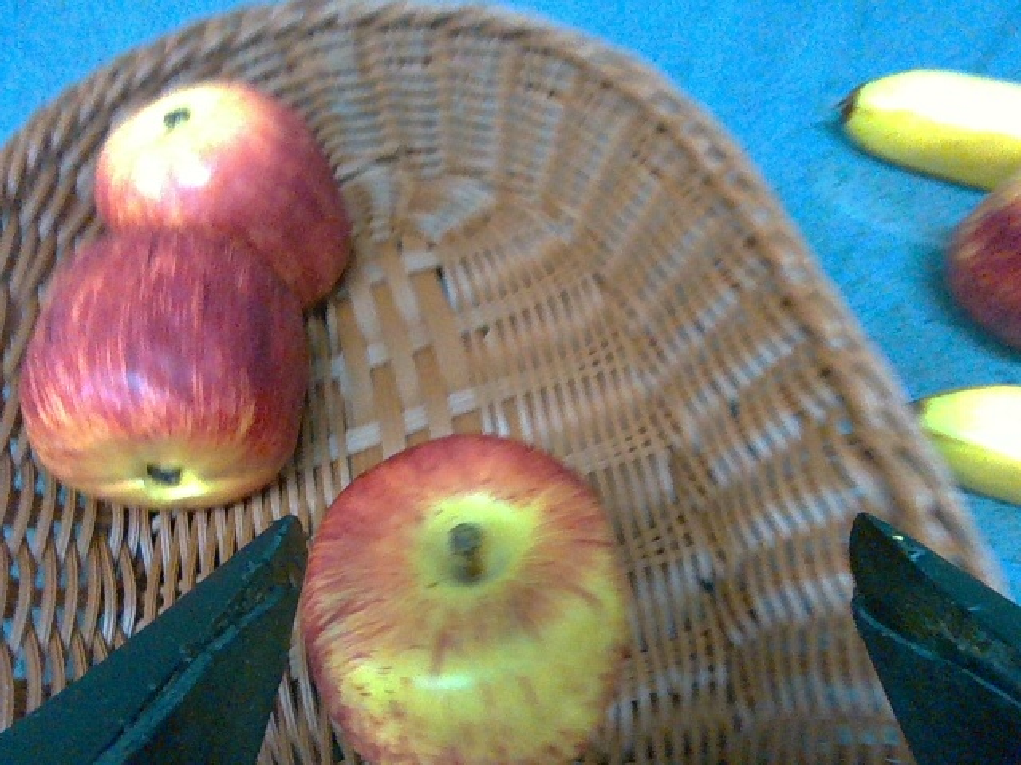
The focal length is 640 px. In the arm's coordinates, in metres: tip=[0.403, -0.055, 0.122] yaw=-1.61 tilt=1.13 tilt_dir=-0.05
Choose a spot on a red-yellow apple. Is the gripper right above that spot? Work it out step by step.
Red-yellow apple: at (465, 606)
Spot straight below the gripper: (550, 579)
Error right in the image ~ -0.017 m
Error up in the image ~ -0.005 m
Image right, in the arm's axes = (cos(yaw), sin(yaw)) = (cos(-1.61), sin(-1.61)) = (-0.039, -0.999)
Image up, in the arm's axes = (-sin(yaw), cos(yaw)) = (0.999, -0.039)
Move = error right * image right + error up * image up = -0.017 * (-0.039, -0.999) + (-0.005) * (0.999, -0.039) = (-0.004, 0.017) m
Target = tip + move = (0.403, -0.055) + (-0.004, 0.017) = (0.399, -0.038) m
Length of the move = sqrt((-0.004)**2 + 0.017**2) = 0.017 m
Lined up (within 0.02 m)? 0.017 < 0.02, so yes
